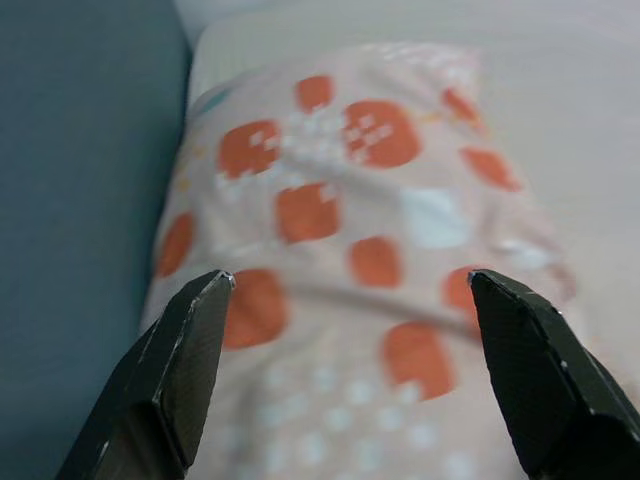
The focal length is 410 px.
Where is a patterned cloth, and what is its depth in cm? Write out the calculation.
Location: (343, 179)
Edges: (156, 261), (561, 261)
Span in the image = 561 - 156 = 405 px
Actual span ≈ 32.5 cm
Distance = focal length * actual span / span in the image = 410 * 32.5 / 405 = 32.9 cm
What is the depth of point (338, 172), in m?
0.329
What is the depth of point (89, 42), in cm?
35.8
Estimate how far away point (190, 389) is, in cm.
7.9
